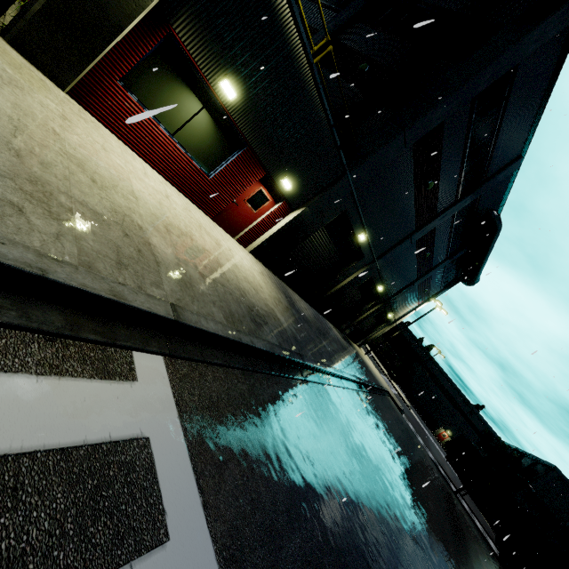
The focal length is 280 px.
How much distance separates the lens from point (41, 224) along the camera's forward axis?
114 inches

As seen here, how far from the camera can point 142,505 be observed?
2.30 metres

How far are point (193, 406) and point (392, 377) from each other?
54.6 metres

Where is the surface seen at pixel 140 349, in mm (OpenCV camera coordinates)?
(-1668, 759, 3305)

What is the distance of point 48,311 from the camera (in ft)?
8.48

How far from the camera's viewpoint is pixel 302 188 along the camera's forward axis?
10.6m

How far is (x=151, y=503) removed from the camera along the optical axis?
237cm

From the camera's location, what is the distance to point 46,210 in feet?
10.2

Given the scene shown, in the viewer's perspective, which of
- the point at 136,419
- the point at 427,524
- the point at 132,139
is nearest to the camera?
the point at 136,419

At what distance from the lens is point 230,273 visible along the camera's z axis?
7.54 meters

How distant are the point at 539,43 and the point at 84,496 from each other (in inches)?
670

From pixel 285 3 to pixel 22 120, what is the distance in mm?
5948

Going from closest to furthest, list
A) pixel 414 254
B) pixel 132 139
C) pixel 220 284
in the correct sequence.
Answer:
pixel 220 284, pixel 132 139, pixel 414 254

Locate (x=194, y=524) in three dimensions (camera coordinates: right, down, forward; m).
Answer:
(-0.81, 2.17, 2.57)

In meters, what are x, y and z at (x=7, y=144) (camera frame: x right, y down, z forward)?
(-3.14, -1.59, 3.23)

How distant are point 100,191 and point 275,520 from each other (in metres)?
5.16

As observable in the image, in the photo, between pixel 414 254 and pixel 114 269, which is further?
pixel 414 254

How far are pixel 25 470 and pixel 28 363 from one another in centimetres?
79

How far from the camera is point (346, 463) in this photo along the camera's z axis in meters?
6.76

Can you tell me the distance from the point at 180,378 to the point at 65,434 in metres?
1.55

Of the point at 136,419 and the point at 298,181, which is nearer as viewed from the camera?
the point at 136,419

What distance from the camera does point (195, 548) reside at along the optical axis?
244cm

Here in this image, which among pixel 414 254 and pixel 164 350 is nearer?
pixel 164 350
